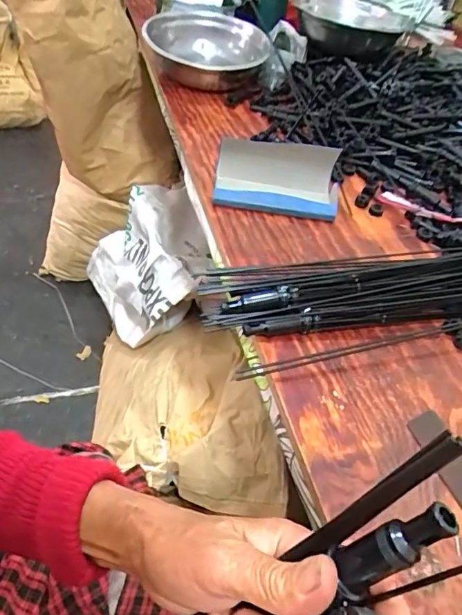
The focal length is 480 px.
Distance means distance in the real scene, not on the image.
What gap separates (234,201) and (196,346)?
15.99 inches

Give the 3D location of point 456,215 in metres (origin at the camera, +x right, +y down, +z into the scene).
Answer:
(0.295, -0.121, 0.629)

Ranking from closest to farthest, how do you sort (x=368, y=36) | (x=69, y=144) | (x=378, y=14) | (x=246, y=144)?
(x=246, y=144)
(x=368, y=36)
(x=378, y=14)
(x=69, y=144)

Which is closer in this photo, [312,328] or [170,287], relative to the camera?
[312,328]

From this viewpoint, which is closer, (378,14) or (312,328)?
(312,328)

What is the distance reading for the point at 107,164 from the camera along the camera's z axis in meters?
1.225

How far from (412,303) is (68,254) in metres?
1.256

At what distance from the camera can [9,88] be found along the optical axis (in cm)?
221.7

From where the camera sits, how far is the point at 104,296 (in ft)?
3.883

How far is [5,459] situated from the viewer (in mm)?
315

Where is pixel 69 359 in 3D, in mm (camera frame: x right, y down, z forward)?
(-460, 149, 1366)

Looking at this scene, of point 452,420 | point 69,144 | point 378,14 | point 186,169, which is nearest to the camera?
point 452,420

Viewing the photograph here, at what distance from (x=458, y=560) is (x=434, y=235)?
1.310ft

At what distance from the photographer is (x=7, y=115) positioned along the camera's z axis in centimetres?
225.8

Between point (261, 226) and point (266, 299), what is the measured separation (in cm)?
15.8

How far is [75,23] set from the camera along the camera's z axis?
3.482 ft

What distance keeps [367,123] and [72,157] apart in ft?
2.556

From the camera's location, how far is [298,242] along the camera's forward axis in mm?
605

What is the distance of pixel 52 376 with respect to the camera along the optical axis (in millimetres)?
1316

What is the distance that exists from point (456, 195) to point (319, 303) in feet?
1.102

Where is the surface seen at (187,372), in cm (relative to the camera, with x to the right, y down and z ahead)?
(-8.5, 12.5, 92.7)

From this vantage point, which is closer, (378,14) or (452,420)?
(452,420)

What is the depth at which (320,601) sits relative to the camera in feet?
0.663
